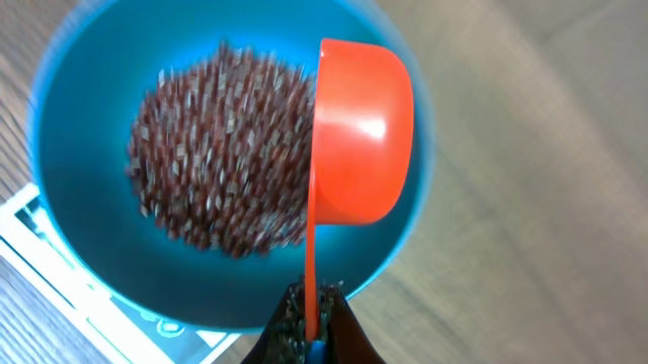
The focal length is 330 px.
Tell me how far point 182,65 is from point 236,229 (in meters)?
0.100

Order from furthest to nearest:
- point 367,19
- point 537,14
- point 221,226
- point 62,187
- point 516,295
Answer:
point 537,14 → point 516,295 → point 221,226 → point 367,19 → point 62,187

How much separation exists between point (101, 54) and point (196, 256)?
0.355ft

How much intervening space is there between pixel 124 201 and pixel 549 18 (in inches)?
14.86

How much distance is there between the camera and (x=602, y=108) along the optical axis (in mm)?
317

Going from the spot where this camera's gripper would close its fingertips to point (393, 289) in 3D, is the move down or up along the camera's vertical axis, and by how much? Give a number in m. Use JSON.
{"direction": "down", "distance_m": 0.050}

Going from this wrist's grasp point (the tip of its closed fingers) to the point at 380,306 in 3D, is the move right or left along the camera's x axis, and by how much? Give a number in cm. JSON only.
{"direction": "right", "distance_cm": 4.5}

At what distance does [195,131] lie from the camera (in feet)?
0.581

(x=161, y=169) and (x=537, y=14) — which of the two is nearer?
(x=161, y=169)

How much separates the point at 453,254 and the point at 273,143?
179mm

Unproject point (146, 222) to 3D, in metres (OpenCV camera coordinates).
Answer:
(-0.092, 0.022, 0.171)

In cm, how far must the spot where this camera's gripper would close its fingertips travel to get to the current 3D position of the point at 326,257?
8.9

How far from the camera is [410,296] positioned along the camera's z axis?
0.258 metres

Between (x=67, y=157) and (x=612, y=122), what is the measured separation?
43.5cm

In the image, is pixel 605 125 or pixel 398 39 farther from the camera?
pixel 605 125

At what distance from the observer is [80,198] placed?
0.140m

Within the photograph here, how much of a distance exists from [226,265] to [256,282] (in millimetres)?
21

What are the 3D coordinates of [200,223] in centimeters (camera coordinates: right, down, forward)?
(-6.6, 2.4, 18.0)

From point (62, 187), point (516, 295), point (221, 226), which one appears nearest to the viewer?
point (62, 187)

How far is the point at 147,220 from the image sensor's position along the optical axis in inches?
6.77

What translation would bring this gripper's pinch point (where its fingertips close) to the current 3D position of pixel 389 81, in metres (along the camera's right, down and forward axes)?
(0.021, -0.065, 0.005)

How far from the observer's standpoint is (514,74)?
11.96 inches

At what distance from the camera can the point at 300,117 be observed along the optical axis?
0.196m

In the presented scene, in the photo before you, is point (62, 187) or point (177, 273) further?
point (177, 273)

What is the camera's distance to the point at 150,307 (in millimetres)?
127

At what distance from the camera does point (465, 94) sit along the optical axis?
11.37 inches

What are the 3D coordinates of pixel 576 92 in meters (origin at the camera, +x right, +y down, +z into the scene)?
(0.250, -0.086, 0.318)
